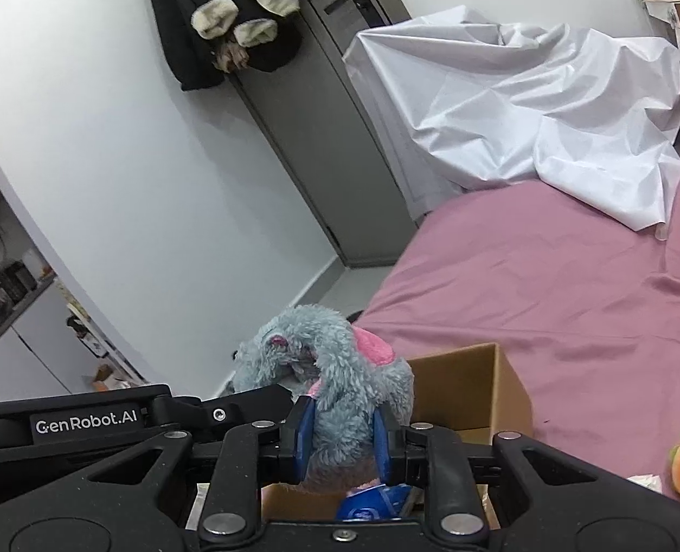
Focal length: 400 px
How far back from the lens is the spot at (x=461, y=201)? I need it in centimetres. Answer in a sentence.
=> The spot at (x=461, y=201) sits 64.4 cm from the camera.
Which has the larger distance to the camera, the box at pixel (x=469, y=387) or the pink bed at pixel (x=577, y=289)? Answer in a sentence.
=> From the camera's viewpoint, the farther of the box at pixel (x=469, y=387) and the pink bed at pixel (x=577, y=289) is the pink bed.
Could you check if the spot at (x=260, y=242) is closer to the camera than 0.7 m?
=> No
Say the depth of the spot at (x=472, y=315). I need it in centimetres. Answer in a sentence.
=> In this image, the depth of the spot at (x=472, y=315) is roughly 42.4 cm.
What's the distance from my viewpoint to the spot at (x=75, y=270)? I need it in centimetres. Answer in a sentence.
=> Measured from the camera, the spot at (x=75, y=270) is 103.3 cm away.
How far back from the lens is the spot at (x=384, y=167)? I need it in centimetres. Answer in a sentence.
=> The distance between the lens and the spot at (x=384, y=167) is 135.7 cm.
